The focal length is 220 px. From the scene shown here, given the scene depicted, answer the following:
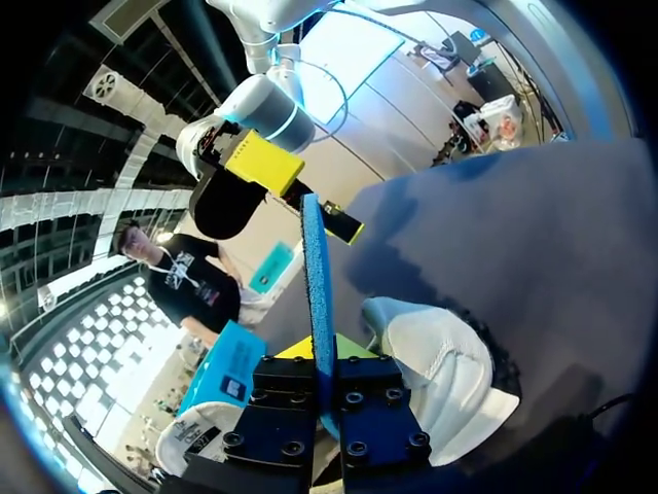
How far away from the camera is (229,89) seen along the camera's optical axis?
3540 millimetres

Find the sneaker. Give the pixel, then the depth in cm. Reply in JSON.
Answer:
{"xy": [442, 372], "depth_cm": 7.1}

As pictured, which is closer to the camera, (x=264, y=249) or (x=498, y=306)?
(x=498, y=306)

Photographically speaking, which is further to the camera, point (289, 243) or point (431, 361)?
point (289, 243)

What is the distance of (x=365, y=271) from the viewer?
16.04 inches

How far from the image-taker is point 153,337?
4.818m

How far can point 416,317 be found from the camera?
9.0 centimetres

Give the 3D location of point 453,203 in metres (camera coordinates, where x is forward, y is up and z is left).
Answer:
(0.287, 0.075, -0.193)

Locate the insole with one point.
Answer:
(316, 258)

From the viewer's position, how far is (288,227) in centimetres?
218.0

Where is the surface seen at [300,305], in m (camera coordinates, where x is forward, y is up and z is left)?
(0.601, -0.150, 0.076)

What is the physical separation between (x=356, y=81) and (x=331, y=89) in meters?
0.211

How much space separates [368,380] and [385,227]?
0.412m

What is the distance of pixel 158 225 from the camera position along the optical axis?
17.282 feet

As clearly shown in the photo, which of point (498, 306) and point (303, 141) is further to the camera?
point (303, 141)

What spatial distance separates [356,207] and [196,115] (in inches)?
205.85

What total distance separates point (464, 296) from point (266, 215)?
2121mm

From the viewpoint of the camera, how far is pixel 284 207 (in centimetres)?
211.3

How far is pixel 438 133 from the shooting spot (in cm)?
201.9
